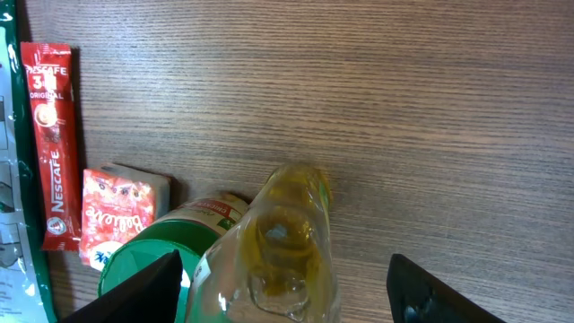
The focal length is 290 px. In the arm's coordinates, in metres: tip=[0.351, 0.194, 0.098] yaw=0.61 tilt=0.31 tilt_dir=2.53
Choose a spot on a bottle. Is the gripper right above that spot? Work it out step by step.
Bottle: pixel (265, 279)
Spot straight below the gripper: (283, 267)
Error right in the image ≈ -0.003 m
Error up in the image ≈ 0.005 m (measured parallel to the ground, though from here the point appears below the landing spot)
Image right, in the arm's axes = (cos(yaw), sin(yaw)) = (cos(0.61), sin(0.61)) = (0.820, 0.573)
Image up, in the arm's axes = (-sin(yaw), cos(yaw)) = (-0.573, 0.820)
Move = error right × image right + error up × image up = -0.003 × (0.820, 0.573) + 0.005 × (-0.573, 0.820) = (-0.005, 0.002) m
Target = tip + move = (0.351, 0.194) + (-0.005, 0.002) = (0.346, 0.196) m
Distance to move = √((-0.005)² + 0.002²) = 0.005 m
Lined up (within 0.02 m)? 0.005 < 0.02, so yes
